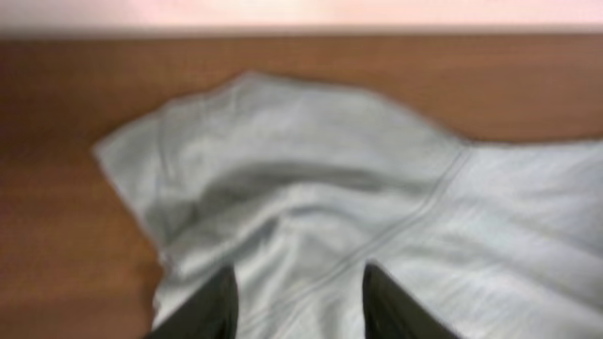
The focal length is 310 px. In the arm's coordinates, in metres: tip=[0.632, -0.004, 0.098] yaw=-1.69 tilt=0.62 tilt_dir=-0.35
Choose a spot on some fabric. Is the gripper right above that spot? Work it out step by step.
Fabric: at (285, 177)
Where the gripper would land: (274, 246)
Offset right in the picture ≈ 0.007 m
Offset up in the picture ≈ 0.044 m
Picture right, in the arm's axes = (cos(yaw), sin(yaw)) = (cos(-1.69), sin(-1.69)) = (-0.119, -0.993)
Picture up, in the arm's axes = (-sin(yaw), cos(yaw)) = (0.993, -0.119)
Move = offset right × picture right + offset up × picture up = 0.007 × (-0.119, -0.993) + 0.044 × (0.993, -0.119) = (0.043, -0.012) m
New position = tip + move = (0.632, -0.004) + (0.043, -0.012) = (0.675, -0.016) m
Length of the move = √(0.043² + (-0.012)²) = 0.045 m
Lined up (within 0.02 m)? 0.045 ≥ 0.02, so no
